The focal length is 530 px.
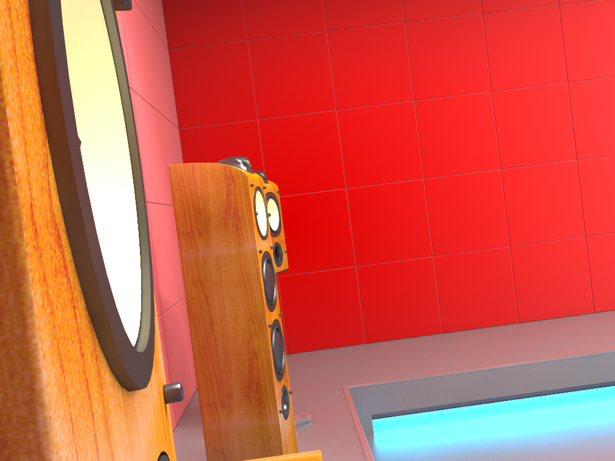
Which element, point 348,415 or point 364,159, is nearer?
point 348,415

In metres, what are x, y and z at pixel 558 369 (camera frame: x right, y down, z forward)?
(1.24, 0.69, 2.63)

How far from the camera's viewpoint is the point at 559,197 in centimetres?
343

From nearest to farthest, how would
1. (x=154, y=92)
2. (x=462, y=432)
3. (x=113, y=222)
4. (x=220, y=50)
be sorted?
(x=113, y=222) → (x=462, y=432) → (x=154, y=92) → (x=220, y=50)

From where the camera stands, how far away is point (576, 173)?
3432mm

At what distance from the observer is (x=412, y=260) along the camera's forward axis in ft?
11.2

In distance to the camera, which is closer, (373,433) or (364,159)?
(373,433)

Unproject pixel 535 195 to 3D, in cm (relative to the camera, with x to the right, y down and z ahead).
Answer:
(146, -23, 342)

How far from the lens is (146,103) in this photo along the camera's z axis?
8.45 feet

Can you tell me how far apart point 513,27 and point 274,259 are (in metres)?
2.41

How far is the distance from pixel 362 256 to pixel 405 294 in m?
0.37

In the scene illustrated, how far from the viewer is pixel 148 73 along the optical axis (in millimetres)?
2681

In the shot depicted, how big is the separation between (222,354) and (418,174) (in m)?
2.21

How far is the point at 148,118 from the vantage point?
257 centimetres

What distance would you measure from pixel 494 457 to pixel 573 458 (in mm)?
302

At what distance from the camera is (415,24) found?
3.38m

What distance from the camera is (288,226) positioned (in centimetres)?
337

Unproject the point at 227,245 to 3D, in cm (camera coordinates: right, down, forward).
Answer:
(-23, 4, 151)

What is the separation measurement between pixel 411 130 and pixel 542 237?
3.58 feet

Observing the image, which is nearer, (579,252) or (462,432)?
(462,432)

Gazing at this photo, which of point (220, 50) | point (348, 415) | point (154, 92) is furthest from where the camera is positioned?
point (220, 50)

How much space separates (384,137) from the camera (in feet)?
11.1

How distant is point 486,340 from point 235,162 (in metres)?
2.17
